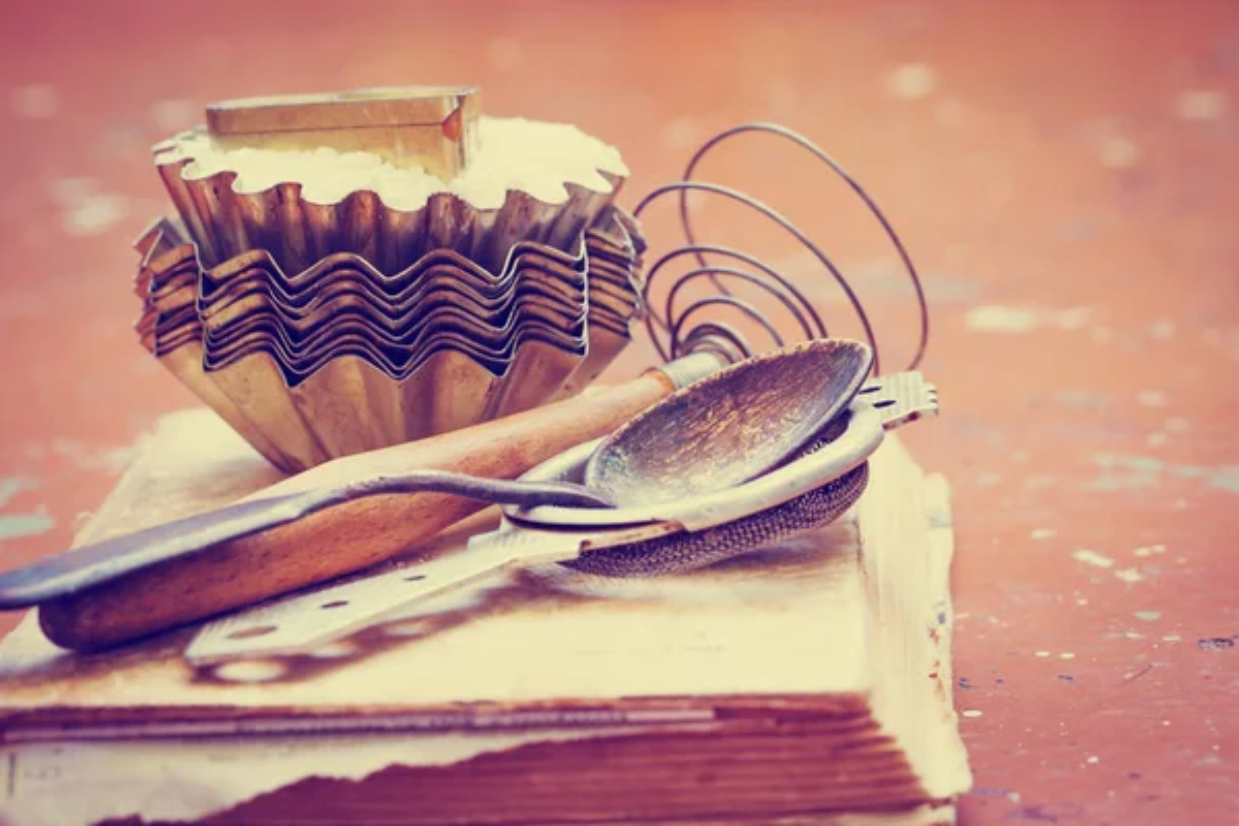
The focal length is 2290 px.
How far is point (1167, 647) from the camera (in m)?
0.448
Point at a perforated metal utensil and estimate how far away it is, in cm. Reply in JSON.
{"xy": [595, 546], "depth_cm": 40.5}
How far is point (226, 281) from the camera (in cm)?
45.4
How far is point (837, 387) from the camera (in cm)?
43.7
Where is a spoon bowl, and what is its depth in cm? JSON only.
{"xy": [727, 424], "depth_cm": 45.1}
